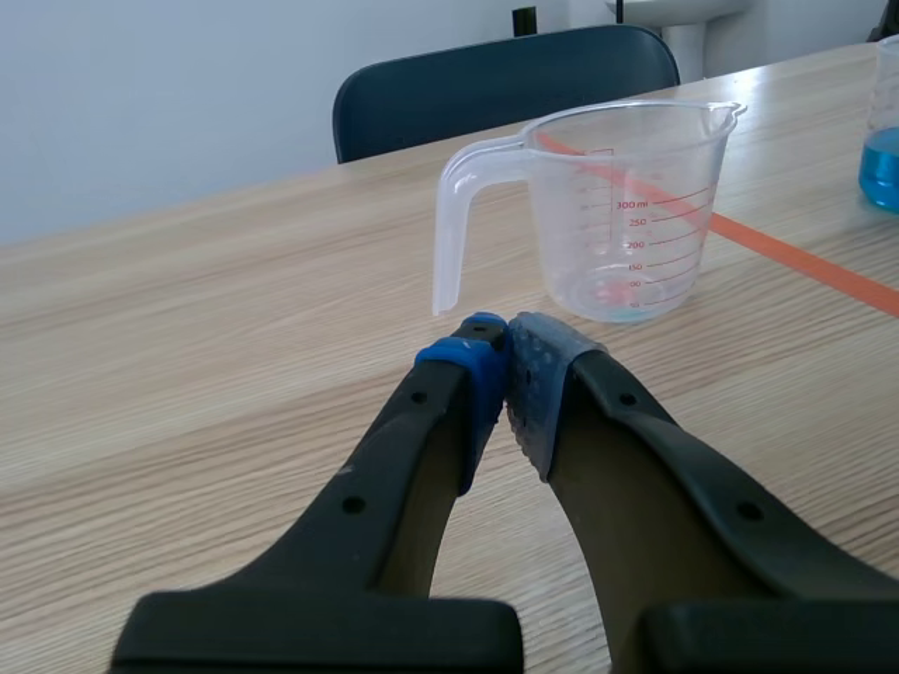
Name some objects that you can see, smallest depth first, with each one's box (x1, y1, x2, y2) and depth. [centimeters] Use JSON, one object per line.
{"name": "clear plastic measuring cup", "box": [433, 100, 744, 323], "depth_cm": 21.8}
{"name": "orange tape strip", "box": [538, 133, 899, 317], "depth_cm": 30.5}
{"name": "dark chair", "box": [333, 25, 680, 163], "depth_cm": 64.6}

